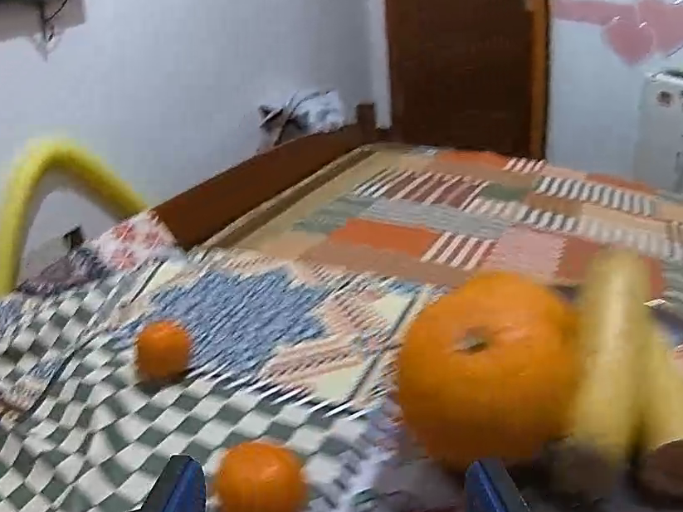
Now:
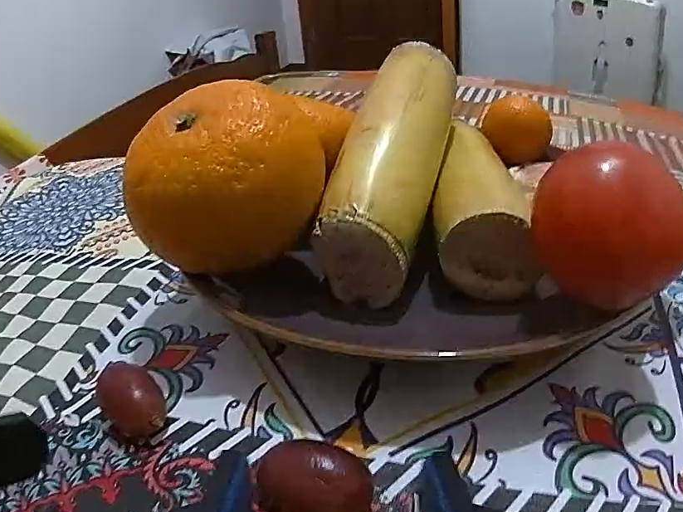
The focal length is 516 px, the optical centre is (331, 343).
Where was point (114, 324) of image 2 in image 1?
[339, 481]
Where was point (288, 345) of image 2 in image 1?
out of view
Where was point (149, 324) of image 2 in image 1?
[376, 486]
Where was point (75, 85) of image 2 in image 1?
[170, 133]
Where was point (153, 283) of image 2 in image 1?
[366, 437]
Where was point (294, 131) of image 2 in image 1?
[562, 363]
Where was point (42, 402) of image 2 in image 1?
out of view
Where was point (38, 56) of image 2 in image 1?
[136, 98]
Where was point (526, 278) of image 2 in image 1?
out of view
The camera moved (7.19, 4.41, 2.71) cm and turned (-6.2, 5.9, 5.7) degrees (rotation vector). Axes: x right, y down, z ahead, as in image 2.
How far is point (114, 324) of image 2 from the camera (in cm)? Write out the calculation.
Match in image 1: (339, 481)
Lens distortion: too large to triangulate
Estimated depth ≈ 19.4 cm
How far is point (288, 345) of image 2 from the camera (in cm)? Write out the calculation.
Match in image 1: out of view, so can't triangulate
Estimated depth ≈ 17.3 cm
